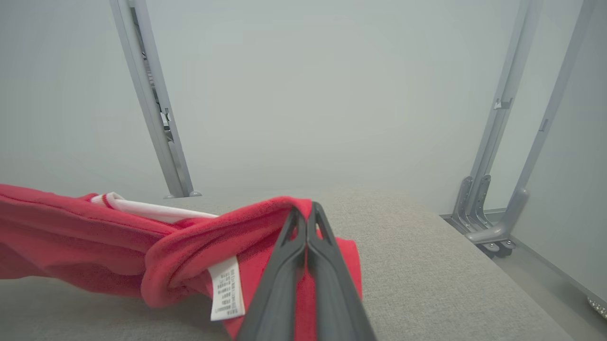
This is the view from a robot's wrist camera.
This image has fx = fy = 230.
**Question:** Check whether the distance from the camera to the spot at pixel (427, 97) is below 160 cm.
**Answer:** yes

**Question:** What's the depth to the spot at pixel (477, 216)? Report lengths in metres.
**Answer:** roughly 0.848 m

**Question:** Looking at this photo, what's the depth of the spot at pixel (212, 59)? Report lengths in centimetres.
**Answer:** roughly 59.0 cm

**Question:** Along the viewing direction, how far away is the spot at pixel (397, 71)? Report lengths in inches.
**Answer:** roughly 24.9 in

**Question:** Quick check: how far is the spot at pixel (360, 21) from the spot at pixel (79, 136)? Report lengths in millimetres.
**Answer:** roughly 809 mm

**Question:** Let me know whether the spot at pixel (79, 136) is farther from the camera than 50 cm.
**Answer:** yes

